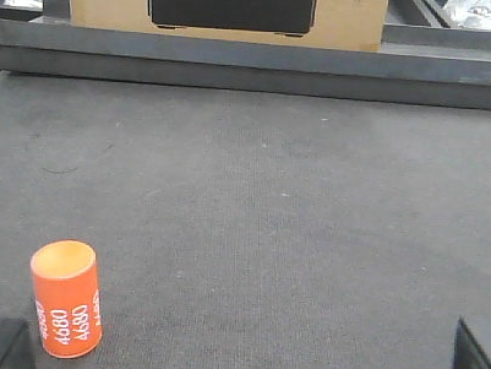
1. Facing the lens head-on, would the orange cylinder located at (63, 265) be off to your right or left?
right
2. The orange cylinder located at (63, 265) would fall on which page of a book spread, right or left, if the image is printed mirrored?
right
